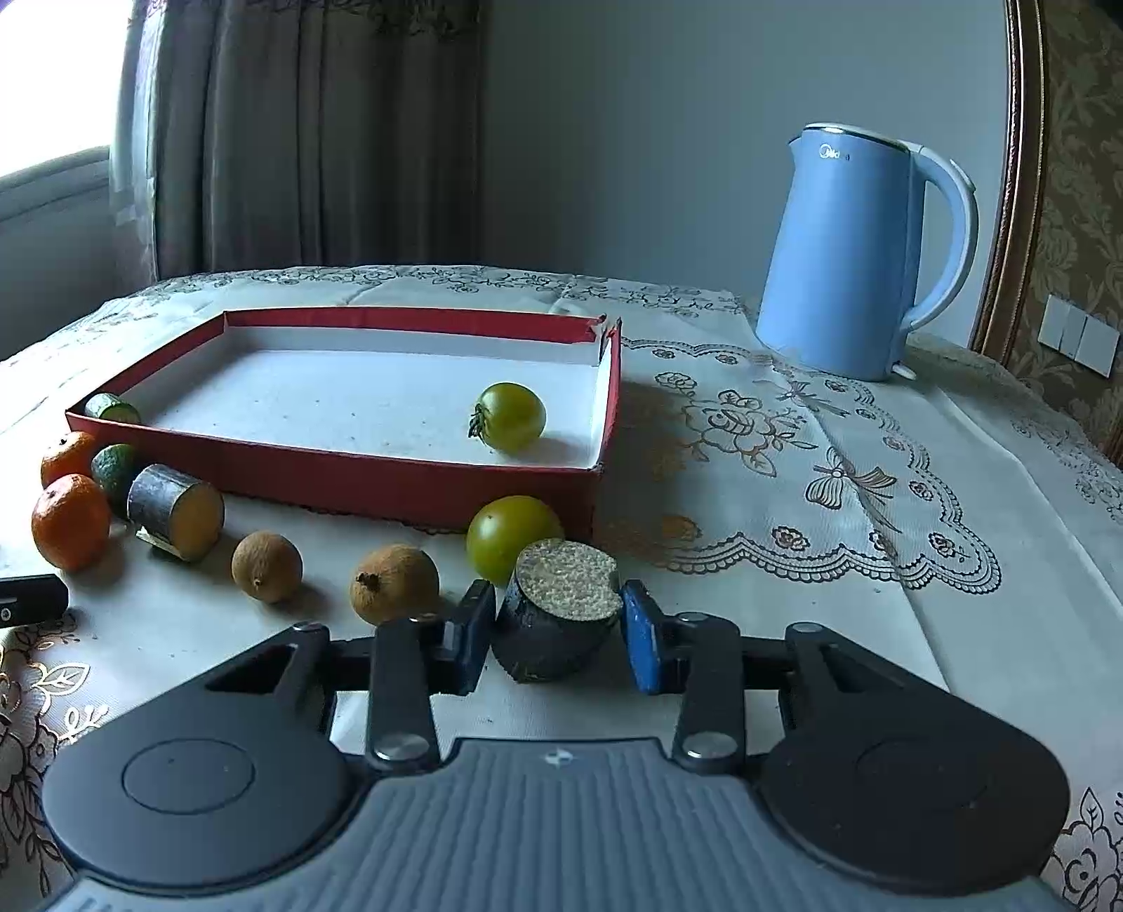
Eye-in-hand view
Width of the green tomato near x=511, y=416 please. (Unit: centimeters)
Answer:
About 3.5 cm.
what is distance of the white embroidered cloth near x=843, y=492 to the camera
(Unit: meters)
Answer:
About 0.249 m.
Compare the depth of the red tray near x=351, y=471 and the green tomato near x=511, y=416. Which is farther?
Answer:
The green tomato.
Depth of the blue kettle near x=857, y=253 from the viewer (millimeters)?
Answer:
About 368 mm.
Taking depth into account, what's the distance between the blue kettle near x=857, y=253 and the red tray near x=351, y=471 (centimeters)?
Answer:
About 42.1 cm.
